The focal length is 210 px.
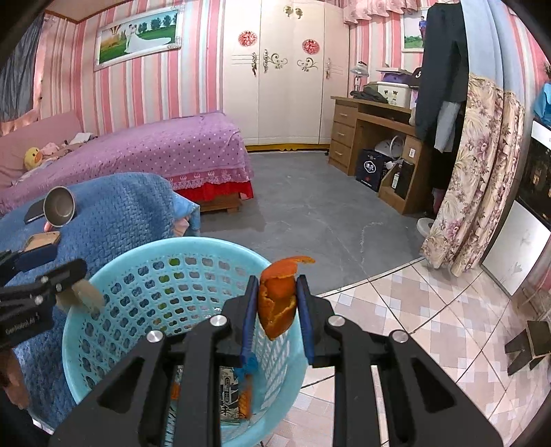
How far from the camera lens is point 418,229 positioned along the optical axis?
115.2 centimetres

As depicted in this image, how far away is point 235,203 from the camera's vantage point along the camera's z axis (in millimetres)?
1202

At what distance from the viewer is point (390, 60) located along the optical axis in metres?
1.469

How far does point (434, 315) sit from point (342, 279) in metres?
0.461

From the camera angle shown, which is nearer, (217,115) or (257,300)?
(257,300)

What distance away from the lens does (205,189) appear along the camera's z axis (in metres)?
1.060

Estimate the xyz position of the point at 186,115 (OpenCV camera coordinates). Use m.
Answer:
(-1.213, -1.496, 2.418)

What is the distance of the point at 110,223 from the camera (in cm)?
27.8

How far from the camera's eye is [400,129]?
1.156 metres

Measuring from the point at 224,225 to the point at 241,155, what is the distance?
39.9cm

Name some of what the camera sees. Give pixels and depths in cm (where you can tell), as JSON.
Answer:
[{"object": "snack packet", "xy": [229, 392], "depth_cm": 24.1}, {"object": "basket", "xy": [165, 254], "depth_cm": 24.3}, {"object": "cardboard ring", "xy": [84, 293]}]

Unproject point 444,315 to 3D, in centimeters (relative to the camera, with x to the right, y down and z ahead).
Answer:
(72.4, 38.5, 63.8)

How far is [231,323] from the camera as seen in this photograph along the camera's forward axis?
2.96 inches

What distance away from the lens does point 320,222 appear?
1.212m

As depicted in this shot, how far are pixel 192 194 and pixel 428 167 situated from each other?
148.9 centimetres

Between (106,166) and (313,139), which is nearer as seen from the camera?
(106,166)

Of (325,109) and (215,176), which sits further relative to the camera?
(325,109)

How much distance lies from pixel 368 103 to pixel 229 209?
1374 millimetres
